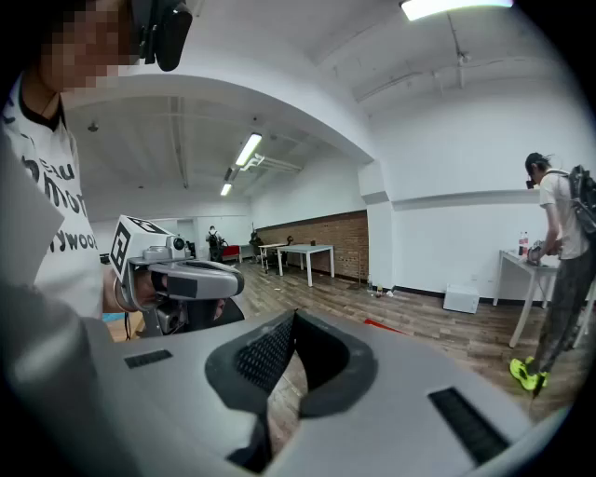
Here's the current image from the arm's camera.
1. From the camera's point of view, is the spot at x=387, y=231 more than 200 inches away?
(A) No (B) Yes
A
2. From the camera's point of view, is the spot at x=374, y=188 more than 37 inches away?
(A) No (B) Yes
B
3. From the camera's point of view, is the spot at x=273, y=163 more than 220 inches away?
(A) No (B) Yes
A
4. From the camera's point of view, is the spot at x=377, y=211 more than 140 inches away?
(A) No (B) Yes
A
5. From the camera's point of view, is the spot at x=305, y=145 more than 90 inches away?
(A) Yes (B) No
A
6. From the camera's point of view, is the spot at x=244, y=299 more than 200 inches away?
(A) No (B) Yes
A
